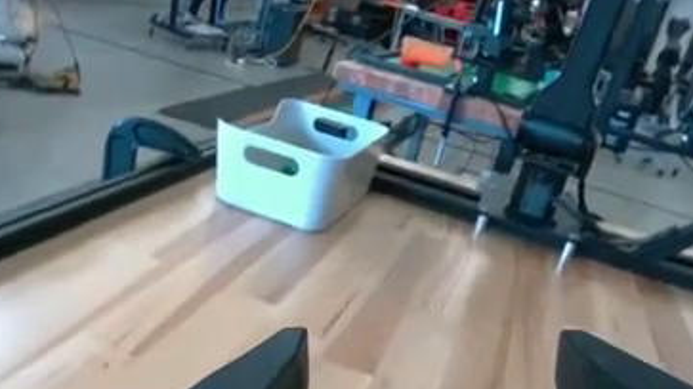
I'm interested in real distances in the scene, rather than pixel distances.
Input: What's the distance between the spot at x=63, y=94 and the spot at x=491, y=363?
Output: 4.278 m
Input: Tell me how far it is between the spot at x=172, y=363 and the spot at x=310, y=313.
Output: 0.122 m
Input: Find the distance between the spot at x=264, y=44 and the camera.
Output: 6.114 m
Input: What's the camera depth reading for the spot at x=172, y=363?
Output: 0.382 m
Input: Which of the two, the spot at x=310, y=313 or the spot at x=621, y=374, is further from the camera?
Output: the spot at x=310, y=313
